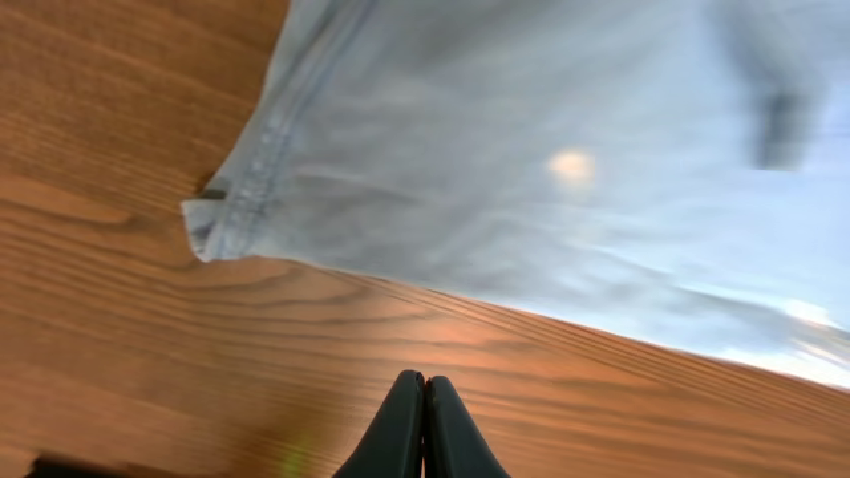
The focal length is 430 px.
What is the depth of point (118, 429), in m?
0.250
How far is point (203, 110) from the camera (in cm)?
15.6
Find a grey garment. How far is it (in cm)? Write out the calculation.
Position in the image: (500, 150)
Edge pixels: (264, 90), (809, 197)
Size in pixels = √((809 − 264)² + (197 − 90)²) = 555 px
Physical size ≈ 19.9 cm
Depth = focal length × physical size / size in pixels = 430 × 19.9 / 555 = 15.4 cm
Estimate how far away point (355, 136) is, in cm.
15.6
